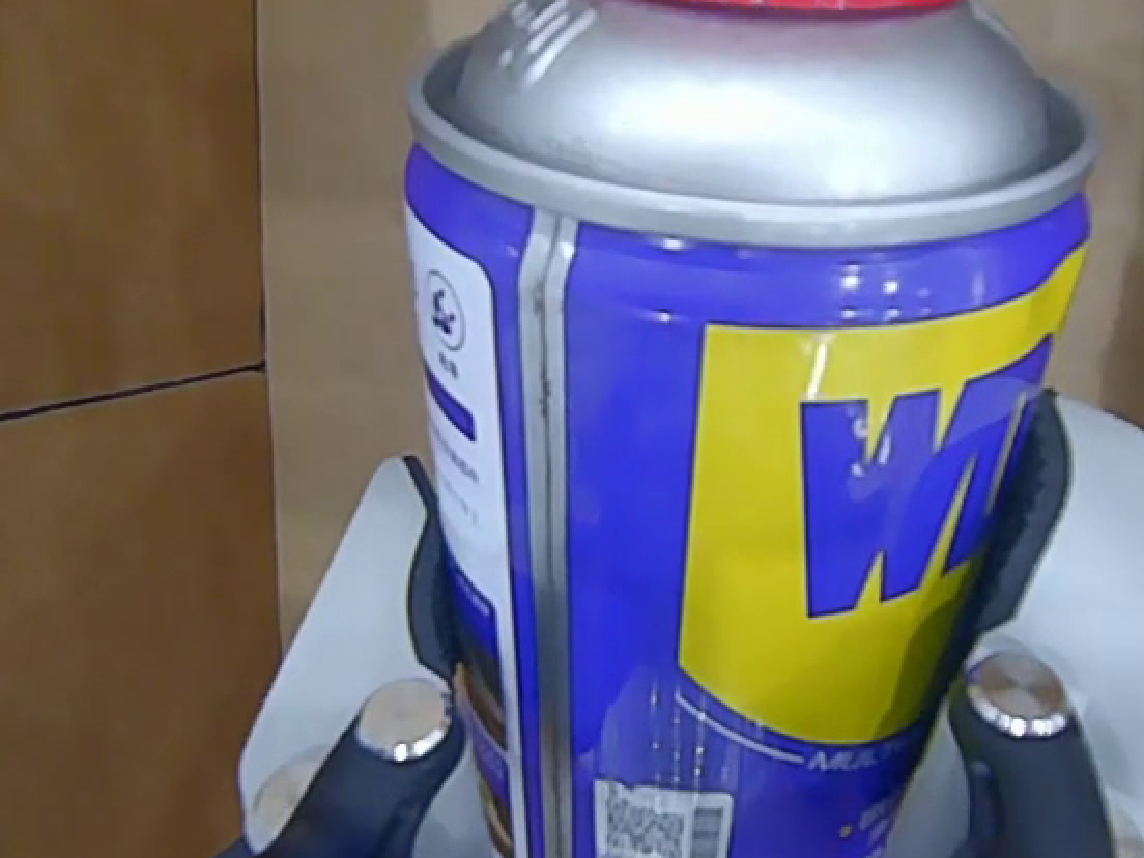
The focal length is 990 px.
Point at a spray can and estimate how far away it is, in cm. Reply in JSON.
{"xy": [747, 208], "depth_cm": 6.7}
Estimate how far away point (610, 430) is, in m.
0.076
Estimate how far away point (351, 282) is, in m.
0.246
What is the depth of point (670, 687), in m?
0.090
